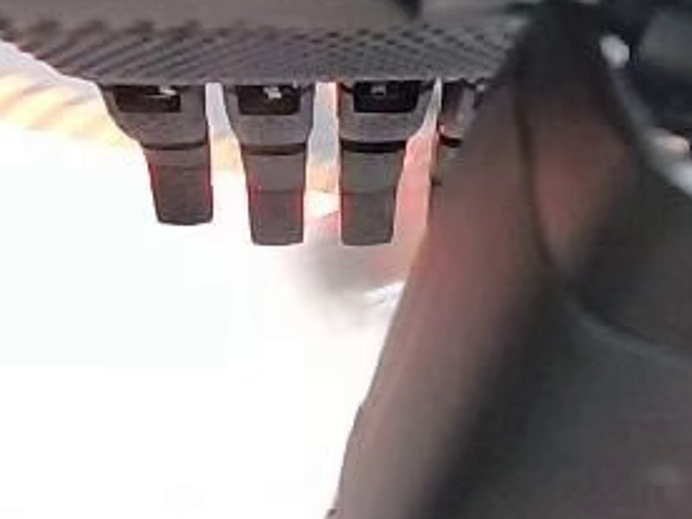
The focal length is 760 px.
real distance pixel (424, 389) to pixel (387, 36):
3.5 centimeters
pixel (387, 36) distance from lens:
7.6 centimeters
pixel (472, 482) distance from lens:
6.2 centimeters
depth of pixel (470, 73):
8.6 centimeters
pixel (447, 68) observed depth:
8.4 centimeters
nearest to cam (pixel (397, 99)|pixel (409, 73)):
pixel (409, 73)
pixel (424, 389) depth (from camera):
6.7 centimeters
